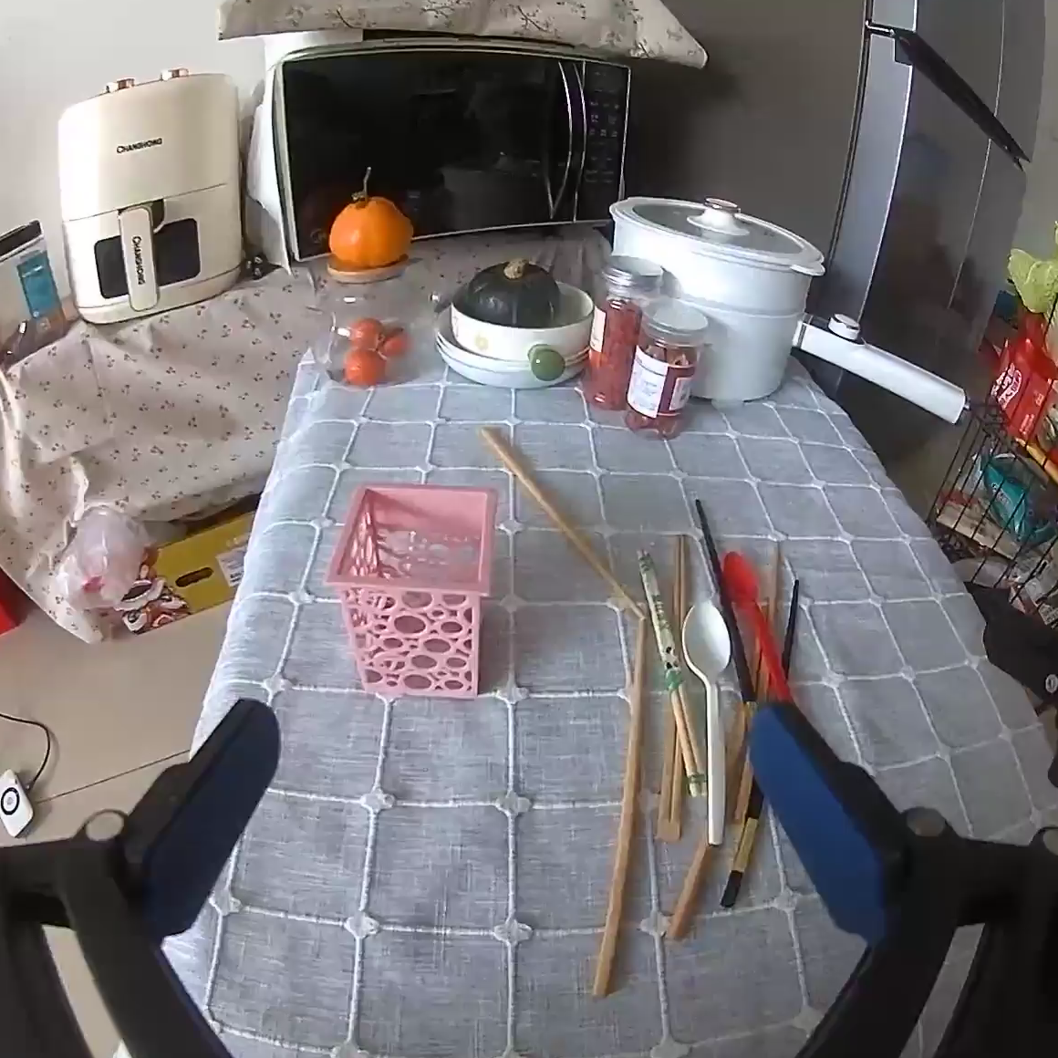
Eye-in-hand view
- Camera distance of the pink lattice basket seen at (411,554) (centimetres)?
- Roughly 32.4 centimetres.
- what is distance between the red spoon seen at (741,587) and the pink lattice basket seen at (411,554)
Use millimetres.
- Roughly 227 millimetres.
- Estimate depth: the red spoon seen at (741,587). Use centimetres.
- Roughly 37.2 centimetres.
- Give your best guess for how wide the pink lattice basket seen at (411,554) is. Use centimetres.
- Roughly 7.0 centimetres.
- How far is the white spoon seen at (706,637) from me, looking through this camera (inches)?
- Roughly 13.4 inches.
